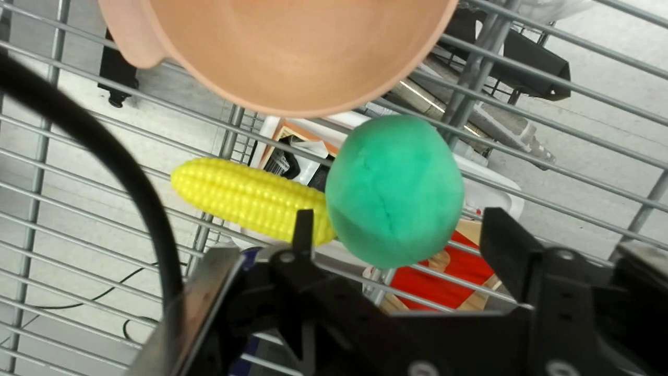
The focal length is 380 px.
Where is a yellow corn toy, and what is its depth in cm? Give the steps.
Position in the image: (250, 198)
Endpoints: (245, 228), (265, 171)
Size in the image = √((265 − 245)² + (228 − 171)²) = 60 px
Physical size ≈ 3.3 cm
Distance = focal length × physical size ÷ size in the image = 380 × 3.3 ÷ 60 = 20.9 cm
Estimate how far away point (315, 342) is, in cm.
10.2
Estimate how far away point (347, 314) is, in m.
0.09
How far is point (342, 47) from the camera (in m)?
0.19
